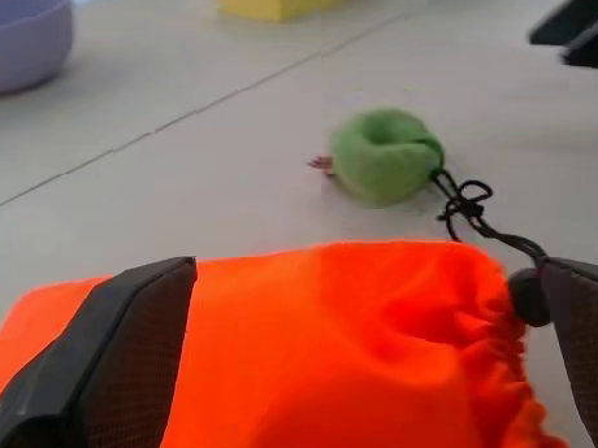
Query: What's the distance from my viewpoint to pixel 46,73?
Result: About 16.2 inches.
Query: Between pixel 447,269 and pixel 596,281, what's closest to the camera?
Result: Pixel 596,281.
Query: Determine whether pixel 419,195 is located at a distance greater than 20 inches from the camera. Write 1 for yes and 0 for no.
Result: 0
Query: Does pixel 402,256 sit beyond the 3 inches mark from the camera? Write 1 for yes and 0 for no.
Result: 1
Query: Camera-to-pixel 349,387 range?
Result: About 4.4 inches.
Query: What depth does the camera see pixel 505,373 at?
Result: About 4.7 inches.
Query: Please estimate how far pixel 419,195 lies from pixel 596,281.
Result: About 6.3 inches.
